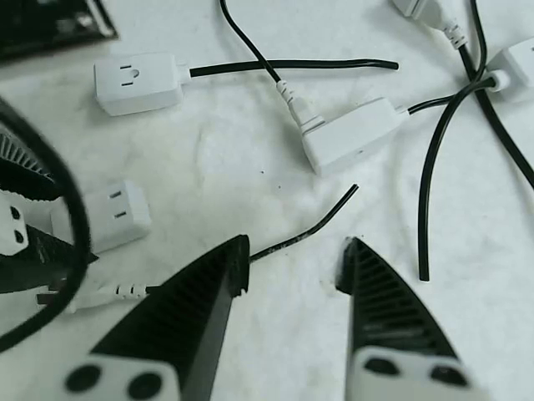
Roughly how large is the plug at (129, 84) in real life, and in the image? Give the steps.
True size: about 5.7 cm
Endpoints: (95, 89), (190, 76)
Apparent size = sqrt((190 - 95)^2 + (89 - 76)^2) = 96 px
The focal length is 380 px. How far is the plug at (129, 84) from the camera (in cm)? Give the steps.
Distance = focal length * true size / apparent size = 380 * 5.7 / 96 = 22.6 cm
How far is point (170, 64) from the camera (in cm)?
23.3
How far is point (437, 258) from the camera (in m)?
0.203
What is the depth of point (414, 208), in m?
0.213
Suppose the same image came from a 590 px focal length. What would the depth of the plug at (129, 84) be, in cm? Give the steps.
Distance = focal length * true size / apparent size = 590 * 5.7 / 96 = 35.0 cm
